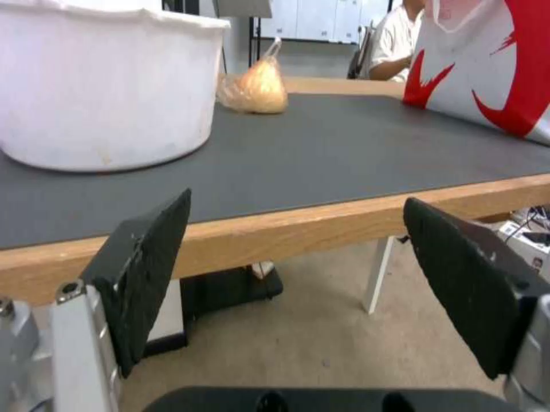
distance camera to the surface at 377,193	27.9 centimetres.
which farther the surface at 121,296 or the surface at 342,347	The surface at 342,347.
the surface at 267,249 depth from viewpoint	24.4 centimetres.
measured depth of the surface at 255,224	23.4 centimetres.
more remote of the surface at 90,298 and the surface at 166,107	The surface at 166,107.
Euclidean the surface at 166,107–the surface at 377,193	21.2 centimetres.
